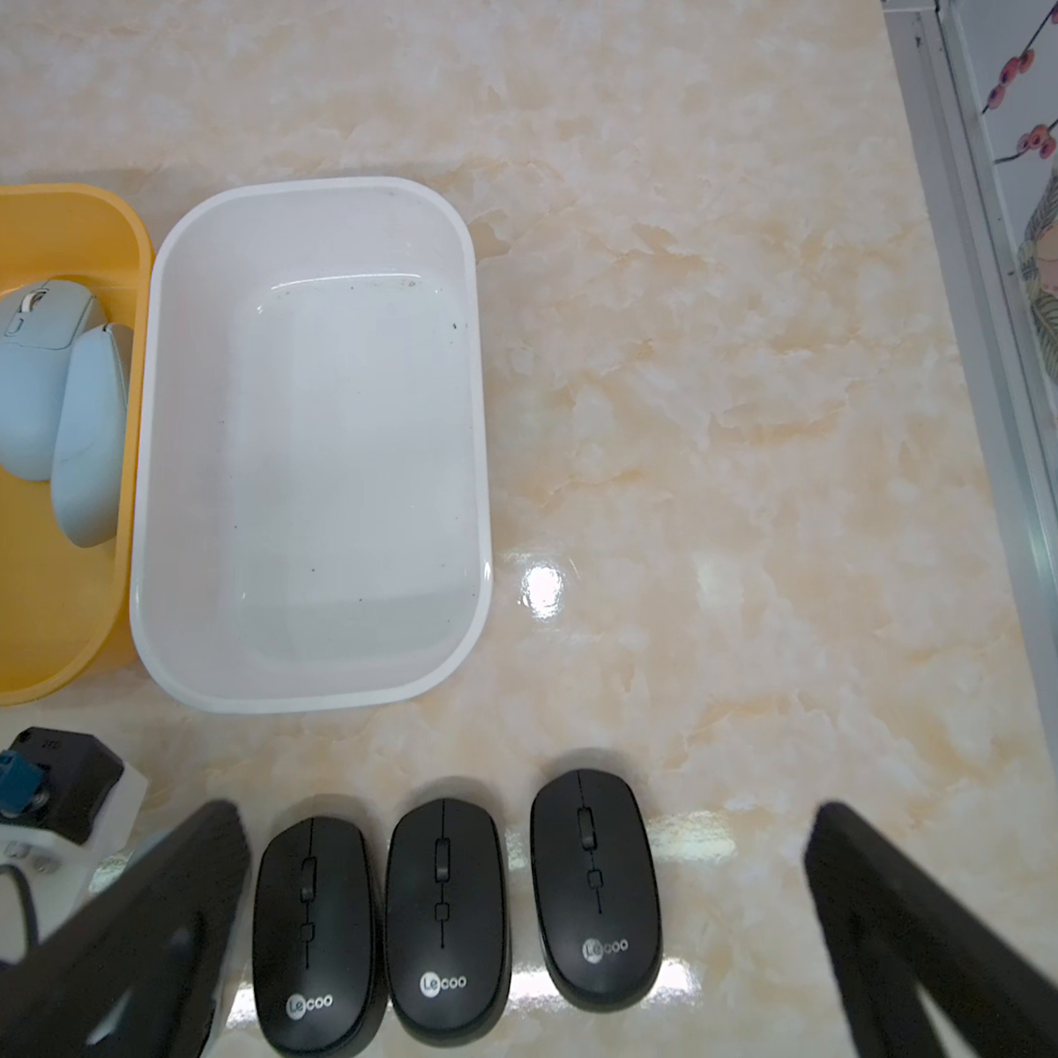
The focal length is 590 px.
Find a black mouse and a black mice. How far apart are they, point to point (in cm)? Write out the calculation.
Black mouse: pixel (318, 960), depth ≈ 26.6 cm
Black mice: pixel (448, 912), depth ≈ 27.1 cm
Gap across the image ≈ 6.0 cm
Depth gap = 27.1 - 26.6 = 0.5 cm
Distance = sqrt(gap across the image^2 + depth gap^2) = sqrt(6.0^2 + 0.5^2) = 6.0 cm
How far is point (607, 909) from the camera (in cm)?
27.0
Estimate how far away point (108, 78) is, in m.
0.40
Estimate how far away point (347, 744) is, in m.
0.31
